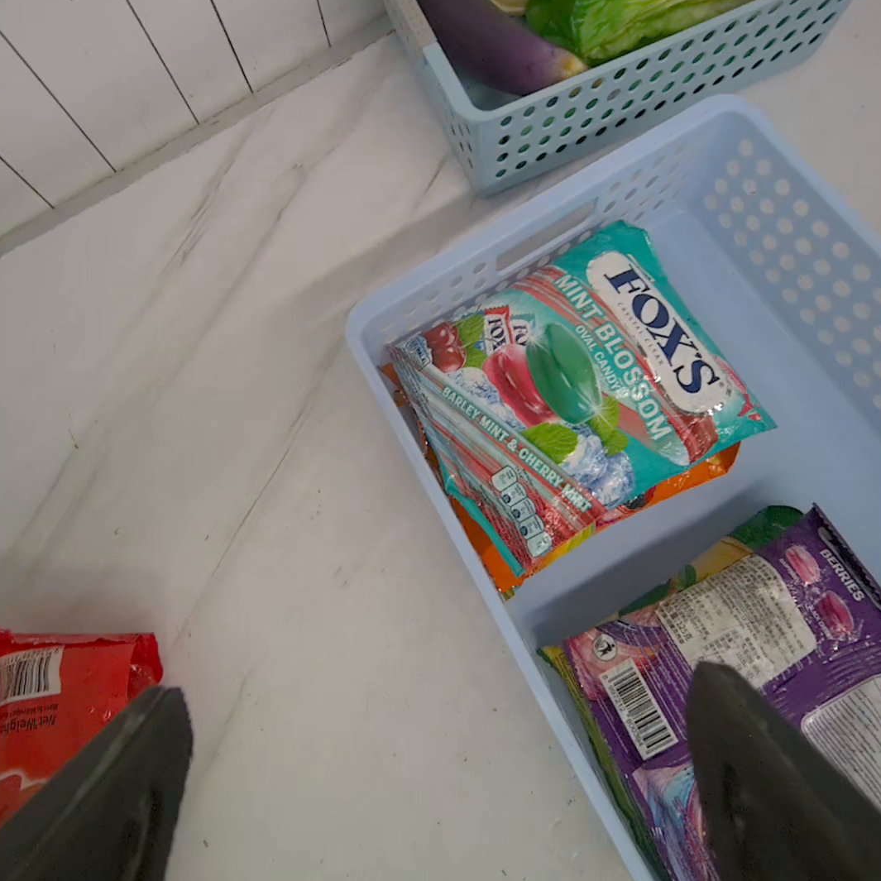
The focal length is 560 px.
Lining my fingers up with the red candy bag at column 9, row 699 takes a sideways move of twenty centimetres left.
